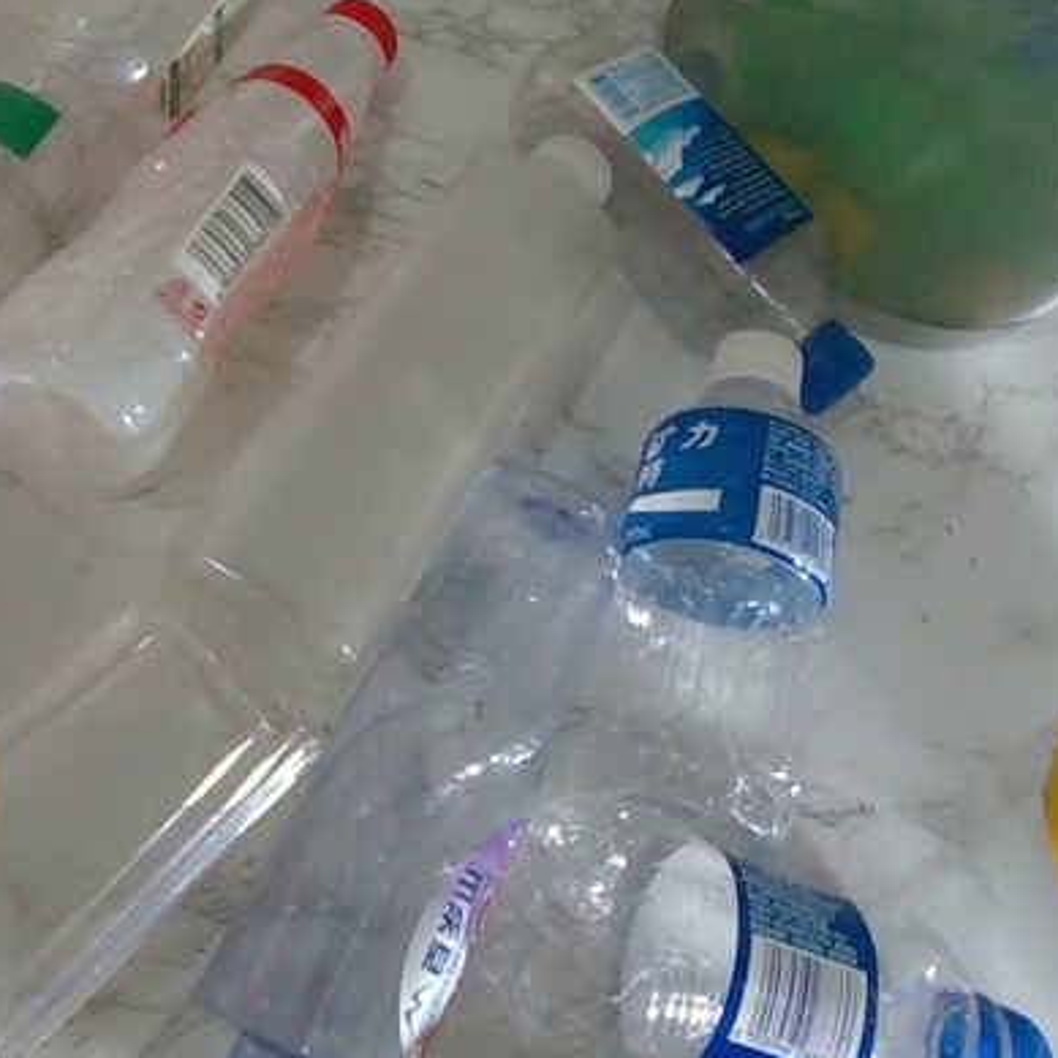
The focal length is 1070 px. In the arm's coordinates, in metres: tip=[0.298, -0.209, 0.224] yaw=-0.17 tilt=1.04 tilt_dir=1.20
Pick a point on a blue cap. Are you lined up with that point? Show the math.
Blue cap: pixel (983, 1040)
Going straight down, the gripper lands at: (243, 903)
Gap right in the image ≈ 0.196 m
Gap up in the image ≈ -0.028 m
Image right, in the arm's axes = (cos(yaw), sin(yaw)) = (cos(-0.17), sin(-0.17)) = (0.986, -0.169)
Image up, in the arm's axes = (-sin(yaw), cos(yaw)) = (0.169, 0.986)
Move = gap right × image right + gap up × image up = 0.196 × (0.986, -0.169) + (-0.028) × (0.169, 0.986) = (0.189, -0.061) m
New position = tip + move = (0.298, -0.209) + (0.189, -0.061) = (0.487, -0.270) m
Length of the move = √(0.189² + (-0.061)²) = 0.199 m
Lined up (within 0.02 m)? 0.199 ≥ 0.02, so no
